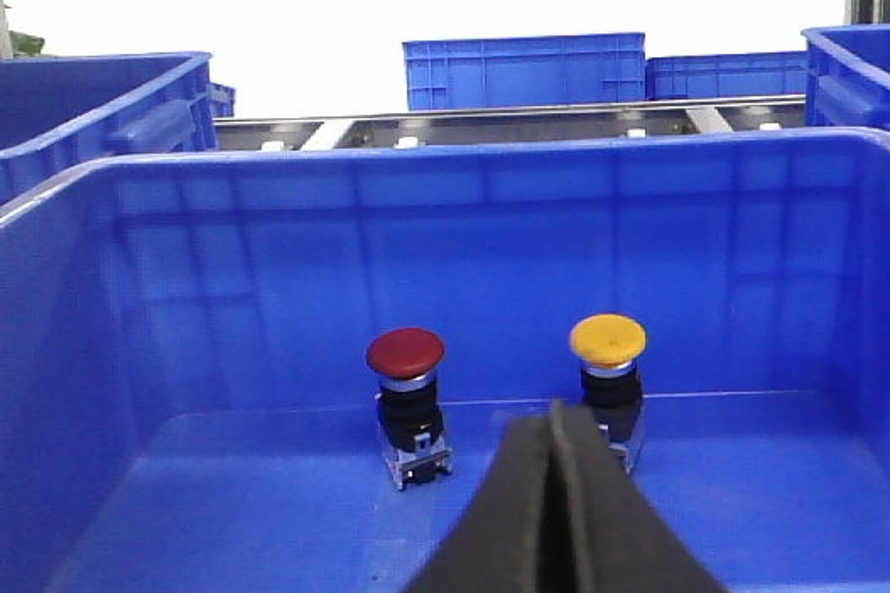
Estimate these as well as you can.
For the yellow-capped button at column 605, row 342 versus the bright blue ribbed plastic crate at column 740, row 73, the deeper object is the bright blue ribbed plastic crate.
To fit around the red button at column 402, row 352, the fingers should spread 0.038 m.
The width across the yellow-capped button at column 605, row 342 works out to 0.038 m.
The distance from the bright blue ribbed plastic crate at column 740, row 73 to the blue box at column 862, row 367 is 1.476 m.
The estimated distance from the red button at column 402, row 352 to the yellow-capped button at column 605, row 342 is 0.102 m.
